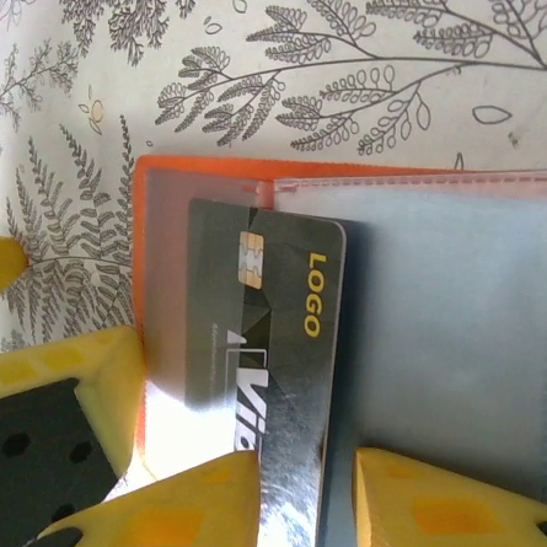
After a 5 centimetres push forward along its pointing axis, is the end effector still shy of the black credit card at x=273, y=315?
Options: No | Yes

No

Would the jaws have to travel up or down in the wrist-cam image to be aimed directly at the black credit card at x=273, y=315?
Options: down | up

up

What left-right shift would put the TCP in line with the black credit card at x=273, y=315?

left by 0.7 centimetres

